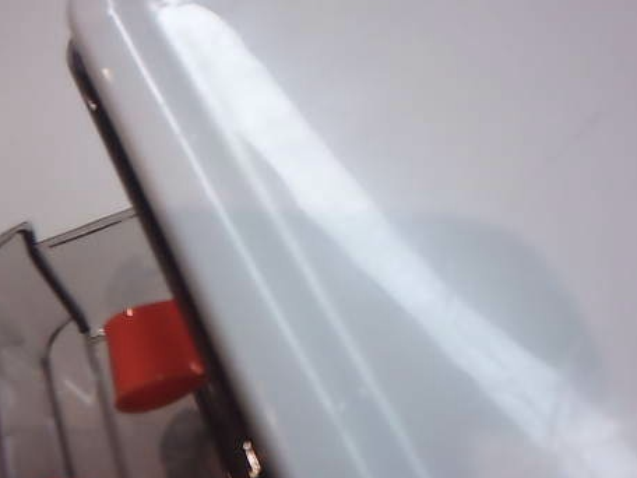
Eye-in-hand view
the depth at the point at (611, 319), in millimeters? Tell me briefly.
From the lens, the point at (611, 319) is about 83 millimeters away.
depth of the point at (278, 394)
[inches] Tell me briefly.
Looking through the camera, the point at (278, 394) is about 2.9 inches away.
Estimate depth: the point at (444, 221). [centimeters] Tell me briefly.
The depth of the point at (444, 221) is 9.0 centimeters.
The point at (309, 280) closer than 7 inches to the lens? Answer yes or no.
yes
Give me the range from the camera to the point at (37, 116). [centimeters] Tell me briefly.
The depth of the point at (37, 116) is 33.5 centimeters.
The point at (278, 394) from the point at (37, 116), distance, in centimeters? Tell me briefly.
Between the point at (278, 394) and the point at (37, 116), the distance is 30.9 centimeters.
